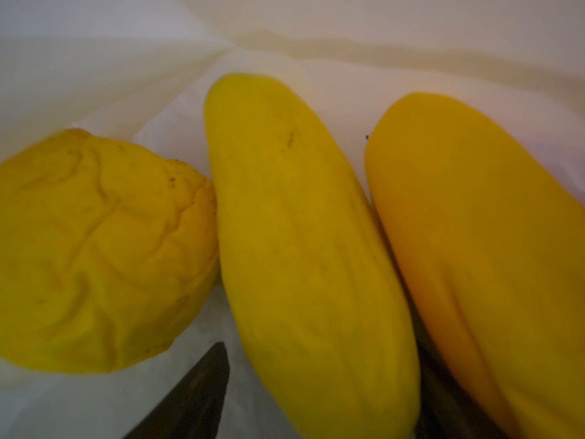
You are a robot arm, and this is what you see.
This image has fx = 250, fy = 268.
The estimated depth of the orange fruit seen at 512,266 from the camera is 60 mm.
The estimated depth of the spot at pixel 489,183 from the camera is 70 mm.
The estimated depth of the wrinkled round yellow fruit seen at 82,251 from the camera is 68 mm.
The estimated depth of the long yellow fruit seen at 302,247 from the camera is 67 mm.
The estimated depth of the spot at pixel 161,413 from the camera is 68 mm.
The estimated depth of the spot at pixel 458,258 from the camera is 65 mm.
